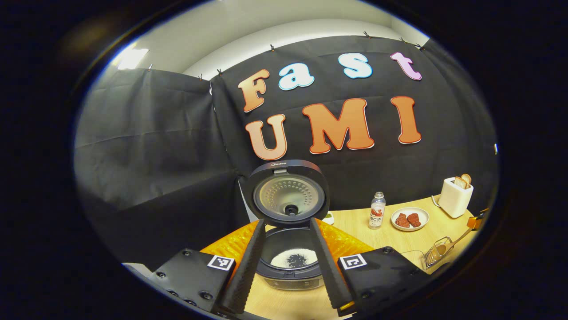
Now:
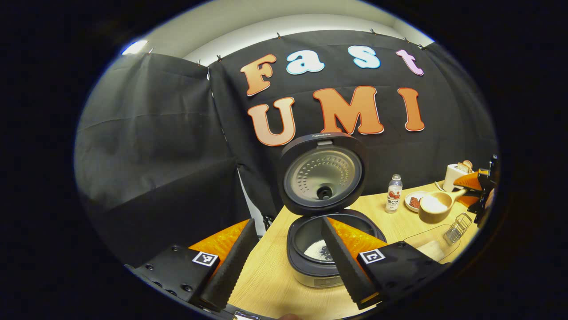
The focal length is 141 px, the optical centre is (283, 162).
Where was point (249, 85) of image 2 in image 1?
[245, 101]
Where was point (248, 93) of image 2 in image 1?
[245, 109]
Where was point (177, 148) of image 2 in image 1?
[181, 162]
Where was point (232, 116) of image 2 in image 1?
[233, 130]
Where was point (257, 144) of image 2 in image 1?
[255, 158]
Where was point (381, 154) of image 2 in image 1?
[371, 168]
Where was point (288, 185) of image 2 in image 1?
[258, 202]
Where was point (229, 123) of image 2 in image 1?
[230, 137]
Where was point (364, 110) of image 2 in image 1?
[353, 124]
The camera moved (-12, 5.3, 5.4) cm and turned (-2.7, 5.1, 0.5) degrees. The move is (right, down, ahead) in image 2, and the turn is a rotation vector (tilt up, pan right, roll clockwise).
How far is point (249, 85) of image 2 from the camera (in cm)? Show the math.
Match in image 1: (245, 101)
Lens distortion: too large to triangulate
Depth by eye ≈ 79.9 cm
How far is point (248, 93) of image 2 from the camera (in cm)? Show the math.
Match in image 1: (245, 109)
Lens distortion: too large to triangulate
Depth by eye ≈ 81.5 cm
